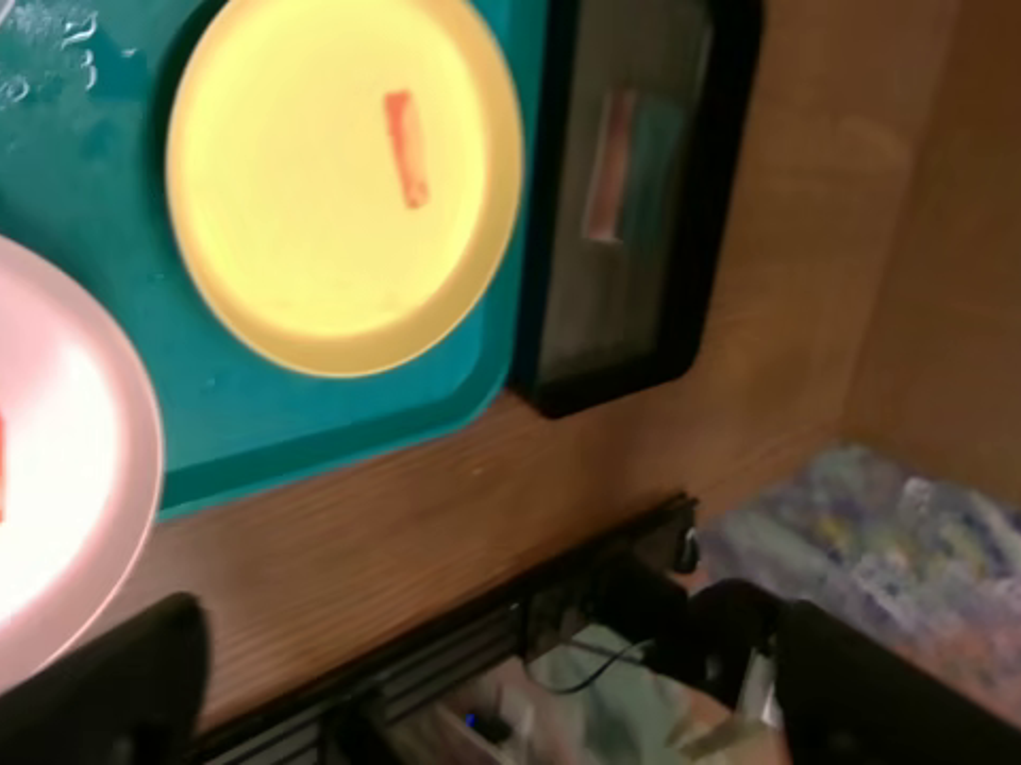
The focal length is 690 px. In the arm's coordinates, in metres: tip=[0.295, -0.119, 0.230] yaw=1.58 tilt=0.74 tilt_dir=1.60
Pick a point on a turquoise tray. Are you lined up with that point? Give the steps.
Turquoise tray: at (22, 149)
Where the gripper would land if lowered vertically: (70, 277)
Gap right in the picture ~ -0.001 m
Gap up in the picture ~ 0.042 m
Picture right, in the arm's axes = (cos(yaw), sin(yaw)) = (cos(1.58), sin(1.58)) = (-0.009, 1.000)
Picture up, in the arm's axes = (-sin(yaw), cos(yaw)) = (-1.000, -0.009)
Move = gap right * picture right + gap up * picture up = -0.001 * (-0.009, 1.000) + 0.042 * (-1.000, -0.009) = (-0.042, -0.001) m
Target = tip + move = (0.295, -0.119) + (-0.042, -0.001) = (0.253, -0.120) m
Distance to move = sqrt((-0.042)**2 + (-0.001)**2) = 0.042 m
Lined up (within 0.02 m)? 0.042 >= 0.02, so no
